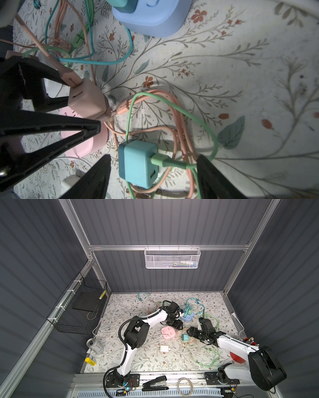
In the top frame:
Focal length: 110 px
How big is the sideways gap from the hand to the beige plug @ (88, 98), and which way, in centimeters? About 7.2 cm to the left.
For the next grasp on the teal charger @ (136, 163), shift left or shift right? Pretty sure it's left.
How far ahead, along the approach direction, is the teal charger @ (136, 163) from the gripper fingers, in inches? Approximately 0.8 in.
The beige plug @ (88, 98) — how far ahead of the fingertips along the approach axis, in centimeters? Around 5.1 cm to go.
